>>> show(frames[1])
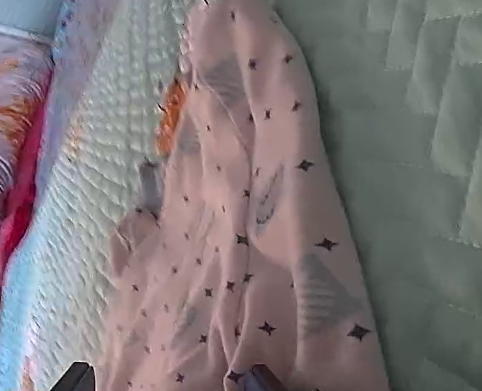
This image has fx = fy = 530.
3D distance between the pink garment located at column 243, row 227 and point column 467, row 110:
8.5 cm
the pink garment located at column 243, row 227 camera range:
18.0 cm
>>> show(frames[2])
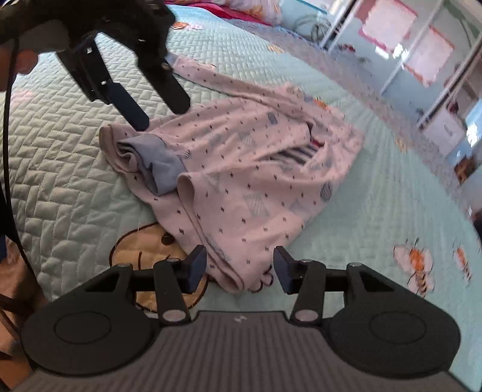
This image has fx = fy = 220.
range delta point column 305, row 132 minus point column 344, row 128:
-8.5 cm
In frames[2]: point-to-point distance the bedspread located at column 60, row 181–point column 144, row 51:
14.3 cm
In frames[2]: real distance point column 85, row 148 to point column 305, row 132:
32.2 cm
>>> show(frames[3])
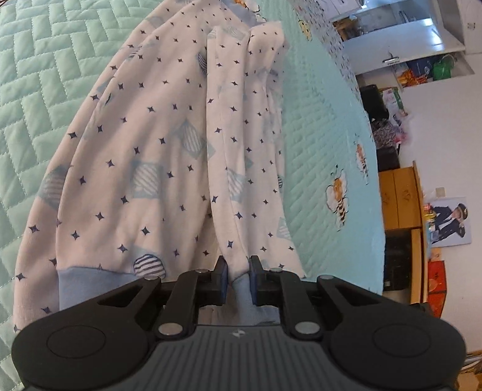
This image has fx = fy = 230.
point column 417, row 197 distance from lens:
117.2 cm
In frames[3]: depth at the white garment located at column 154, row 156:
14.1 cm
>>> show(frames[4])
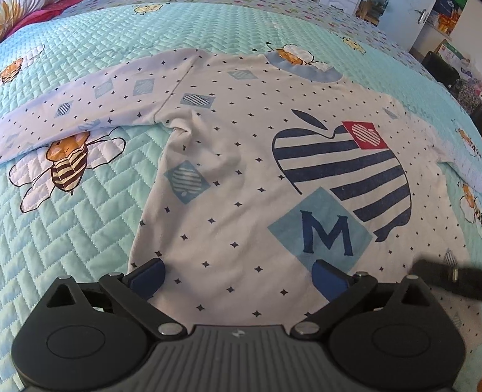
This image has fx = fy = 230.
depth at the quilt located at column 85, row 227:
14.0 cm
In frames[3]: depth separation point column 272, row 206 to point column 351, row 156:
36.6 cm
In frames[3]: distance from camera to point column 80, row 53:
11.2 cm
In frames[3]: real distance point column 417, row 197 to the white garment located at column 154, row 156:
156.8 cm
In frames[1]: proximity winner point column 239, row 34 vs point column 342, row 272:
point column 342, row 272
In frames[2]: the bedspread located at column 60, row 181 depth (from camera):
16.2 cm
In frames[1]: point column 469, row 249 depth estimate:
12.0 cm
